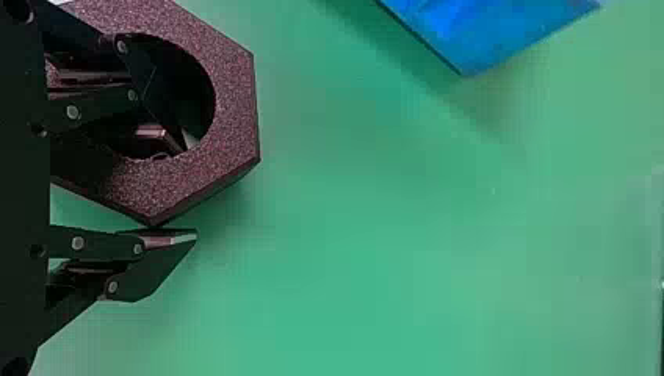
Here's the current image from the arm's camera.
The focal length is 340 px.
> which is deeper pixel 162,312 or pixel 238,19
Options: pixel 238,19 | pixel 162,312
pixel 238,19
> How far from pixel 306,149 is pixel 279,151?
2.1 cm
> Estimate depth: pixel 279,151.
Options: 12.6 cm | 3.2 cm | 6.3 cm | 25.3 cm
25.3 cm
> What's the depth of pixel 306,149 in this frame?
Options: 48.3 cm | 14.1 cm | 26.1 cm
26.1 cm
